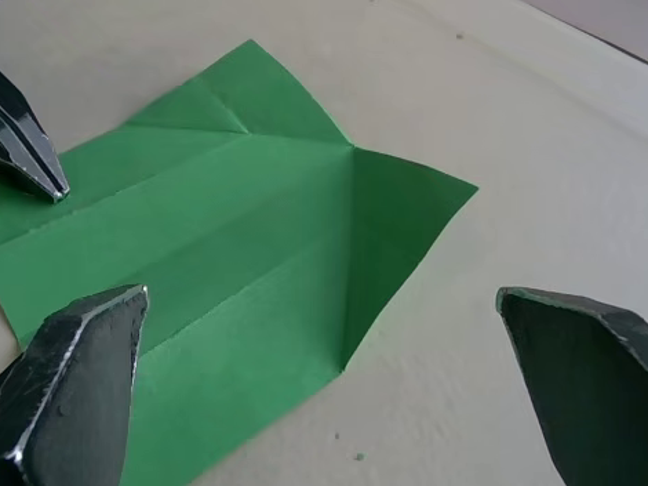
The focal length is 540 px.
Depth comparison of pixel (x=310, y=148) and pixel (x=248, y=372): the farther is pixel (x=310, y=148).
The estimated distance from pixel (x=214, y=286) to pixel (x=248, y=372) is 0.033 meters.
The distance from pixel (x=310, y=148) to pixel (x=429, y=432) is 0.118 meters.
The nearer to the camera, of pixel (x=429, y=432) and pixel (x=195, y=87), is pixel (x=429, y=432).
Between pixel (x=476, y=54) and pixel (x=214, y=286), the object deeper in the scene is pixel (x=476, y=54).
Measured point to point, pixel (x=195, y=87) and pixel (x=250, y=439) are 0.151 meters apart.
